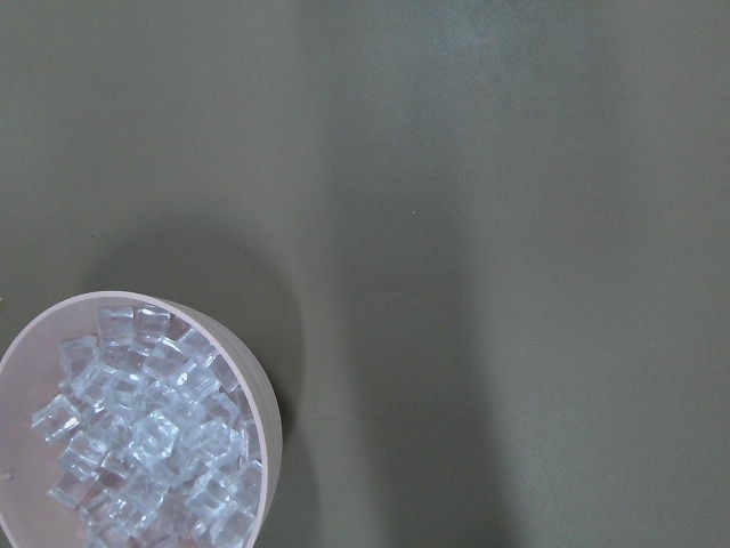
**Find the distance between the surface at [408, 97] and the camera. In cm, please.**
36.5 centimeters

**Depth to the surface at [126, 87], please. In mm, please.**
420 millimeters

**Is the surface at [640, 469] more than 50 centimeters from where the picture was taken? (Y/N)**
N

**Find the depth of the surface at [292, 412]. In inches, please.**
15.4 inches

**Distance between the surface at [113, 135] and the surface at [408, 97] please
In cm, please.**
24.0 centimeters

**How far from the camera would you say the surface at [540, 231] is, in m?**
0.346 meters

